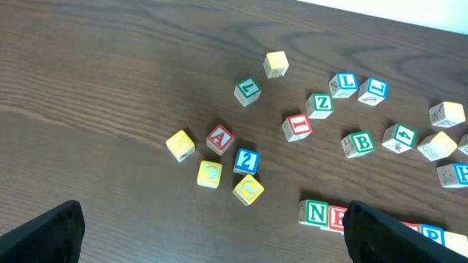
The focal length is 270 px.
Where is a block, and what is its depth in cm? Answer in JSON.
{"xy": [373, 87], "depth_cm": 42.8}
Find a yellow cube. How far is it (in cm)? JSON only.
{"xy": [249, 188], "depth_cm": 36.3}
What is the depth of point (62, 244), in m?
0.085
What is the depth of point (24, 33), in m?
0.479
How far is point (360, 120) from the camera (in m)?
0.439
